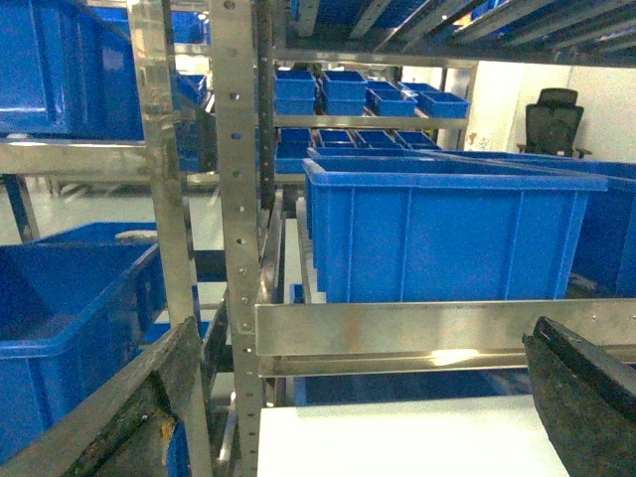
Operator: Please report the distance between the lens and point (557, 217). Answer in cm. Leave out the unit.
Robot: 48.3
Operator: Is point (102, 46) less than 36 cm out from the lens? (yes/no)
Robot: no
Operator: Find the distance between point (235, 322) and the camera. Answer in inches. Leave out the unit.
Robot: 24.5
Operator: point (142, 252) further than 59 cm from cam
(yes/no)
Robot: yes
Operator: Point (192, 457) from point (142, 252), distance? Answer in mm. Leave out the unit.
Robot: 454
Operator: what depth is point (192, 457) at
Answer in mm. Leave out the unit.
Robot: 703
